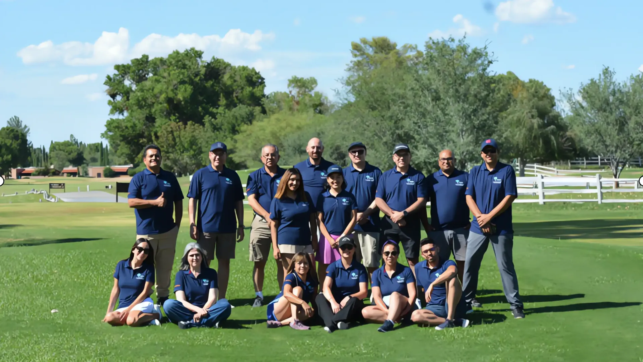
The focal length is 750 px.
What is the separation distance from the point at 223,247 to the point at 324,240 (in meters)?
1.34

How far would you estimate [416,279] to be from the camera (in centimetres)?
929

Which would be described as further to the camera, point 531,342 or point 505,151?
point 505,151

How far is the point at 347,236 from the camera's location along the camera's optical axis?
9422 millimetres

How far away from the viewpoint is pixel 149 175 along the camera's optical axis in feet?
31.7

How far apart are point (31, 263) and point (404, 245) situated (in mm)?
8461

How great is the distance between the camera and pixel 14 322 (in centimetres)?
931

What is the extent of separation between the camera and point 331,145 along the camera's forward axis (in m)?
64.2

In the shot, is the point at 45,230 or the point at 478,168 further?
the point at 45,230

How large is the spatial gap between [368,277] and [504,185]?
7.32 feet

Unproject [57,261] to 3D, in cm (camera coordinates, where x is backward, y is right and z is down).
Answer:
(-1489, -524, 160)

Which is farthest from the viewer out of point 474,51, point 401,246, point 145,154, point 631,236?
point 474,51

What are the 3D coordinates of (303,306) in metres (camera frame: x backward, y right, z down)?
(-8.67, -0.21, 1.44)

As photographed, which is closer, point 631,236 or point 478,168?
point 478,168

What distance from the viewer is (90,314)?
32.2 ft

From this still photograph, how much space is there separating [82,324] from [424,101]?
112ft

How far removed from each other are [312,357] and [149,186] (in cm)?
343

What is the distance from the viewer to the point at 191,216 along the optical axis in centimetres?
970

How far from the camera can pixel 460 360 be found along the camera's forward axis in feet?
23.5

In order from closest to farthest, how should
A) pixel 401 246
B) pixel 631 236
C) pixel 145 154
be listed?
pixel 145 154
pixel 401 246
pixel 631 236

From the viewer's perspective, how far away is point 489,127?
4016 centimetres

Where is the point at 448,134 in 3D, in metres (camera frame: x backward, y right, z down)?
(-40.44, 6.83, -2.50)

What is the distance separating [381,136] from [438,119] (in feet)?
47.1
